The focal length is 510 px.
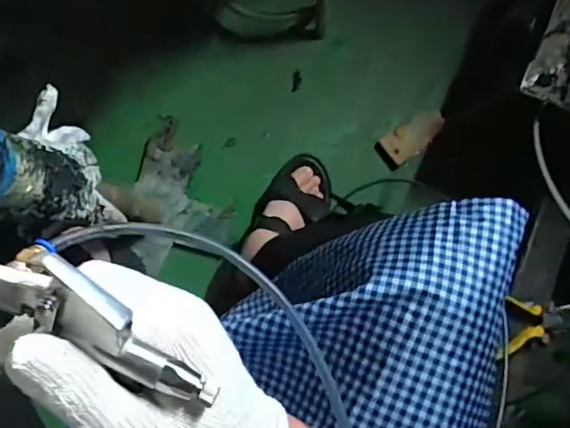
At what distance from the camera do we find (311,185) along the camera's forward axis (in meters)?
0.87

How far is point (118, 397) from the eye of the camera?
0.647 ft

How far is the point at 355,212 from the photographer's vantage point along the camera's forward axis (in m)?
0.62

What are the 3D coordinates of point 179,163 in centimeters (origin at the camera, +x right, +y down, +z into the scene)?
(-18.2, -8.7, 88.5)

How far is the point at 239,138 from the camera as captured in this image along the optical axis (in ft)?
3.00

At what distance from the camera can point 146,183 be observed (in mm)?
874

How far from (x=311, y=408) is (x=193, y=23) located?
70.8 cm

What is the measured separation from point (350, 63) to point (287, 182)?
9.73 inches

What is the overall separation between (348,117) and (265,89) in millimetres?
157

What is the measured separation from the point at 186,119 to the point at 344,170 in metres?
0.29

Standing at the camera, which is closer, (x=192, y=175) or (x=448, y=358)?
(x=448, y=358)

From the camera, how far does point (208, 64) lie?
90.5 centimetres

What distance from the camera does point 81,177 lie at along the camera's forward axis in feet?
1.40

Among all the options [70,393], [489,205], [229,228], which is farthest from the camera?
[229,228]

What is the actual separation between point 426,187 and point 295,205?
0.24m

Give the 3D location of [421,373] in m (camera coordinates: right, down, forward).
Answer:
(0.104, 0.122, 0.393)

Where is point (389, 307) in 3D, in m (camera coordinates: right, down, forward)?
(0.083, 0.074, 0.408)

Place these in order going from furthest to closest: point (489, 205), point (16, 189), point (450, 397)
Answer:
point (489, 205), point (450, 397), point (16, 189)

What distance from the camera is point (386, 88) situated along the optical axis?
92.0 cm

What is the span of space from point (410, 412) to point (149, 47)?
87.3 centimetres

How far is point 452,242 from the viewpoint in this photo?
423 millimetres

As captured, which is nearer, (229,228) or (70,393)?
(70,393)
